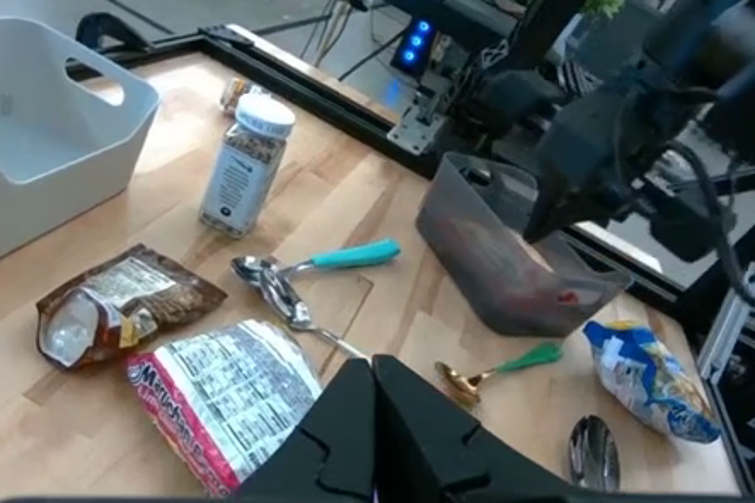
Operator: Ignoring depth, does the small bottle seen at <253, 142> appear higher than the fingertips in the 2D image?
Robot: Yes.
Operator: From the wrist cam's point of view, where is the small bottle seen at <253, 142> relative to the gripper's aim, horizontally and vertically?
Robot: Left 5.9 centimeters and up 1.4 centimeters.
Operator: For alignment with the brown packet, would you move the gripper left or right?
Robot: Left.
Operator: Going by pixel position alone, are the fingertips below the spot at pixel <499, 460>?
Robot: No.
